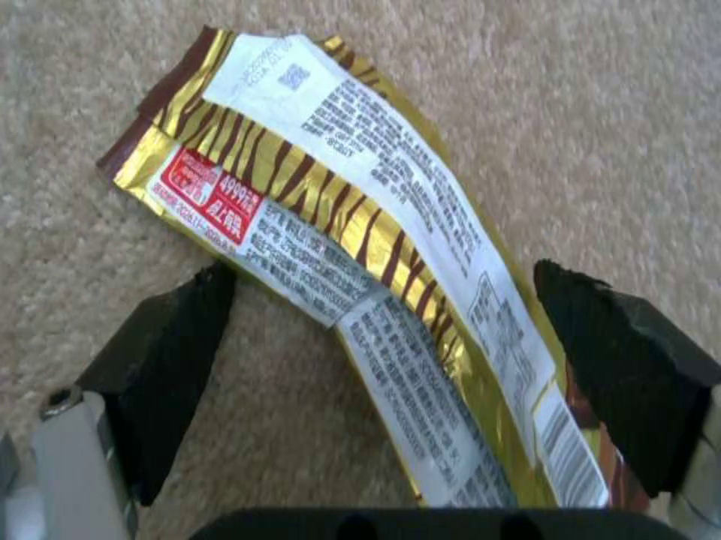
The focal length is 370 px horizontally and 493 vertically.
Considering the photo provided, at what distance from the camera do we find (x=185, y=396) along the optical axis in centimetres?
8.7

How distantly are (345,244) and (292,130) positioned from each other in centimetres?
3.3

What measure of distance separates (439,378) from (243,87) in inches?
3.64

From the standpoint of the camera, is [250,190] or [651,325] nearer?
[651,325]

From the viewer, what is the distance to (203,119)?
0.369ft

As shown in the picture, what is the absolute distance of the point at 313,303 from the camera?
0.111 meters

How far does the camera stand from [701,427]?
0.073 metres

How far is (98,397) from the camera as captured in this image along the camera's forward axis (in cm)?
6.5

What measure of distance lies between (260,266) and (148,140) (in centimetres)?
4.5

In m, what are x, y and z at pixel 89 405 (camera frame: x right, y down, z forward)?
(-0.048, 0.018, 0.064)

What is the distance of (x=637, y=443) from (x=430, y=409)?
0.050 meters

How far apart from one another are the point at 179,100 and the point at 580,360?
13.4 cm

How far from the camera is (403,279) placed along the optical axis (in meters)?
0.106

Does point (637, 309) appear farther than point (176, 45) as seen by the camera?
No

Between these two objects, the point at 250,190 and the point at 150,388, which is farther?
the point at 250,190

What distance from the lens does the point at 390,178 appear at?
112mm

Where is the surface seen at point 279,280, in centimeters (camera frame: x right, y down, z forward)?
(-2.5, 0.2, 11.1)

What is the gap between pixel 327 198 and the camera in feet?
0.351

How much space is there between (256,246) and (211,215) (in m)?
0.015

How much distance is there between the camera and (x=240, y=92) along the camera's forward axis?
116 mm

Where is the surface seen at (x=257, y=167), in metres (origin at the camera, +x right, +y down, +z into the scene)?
(-0.031, -0.023, 0.109)
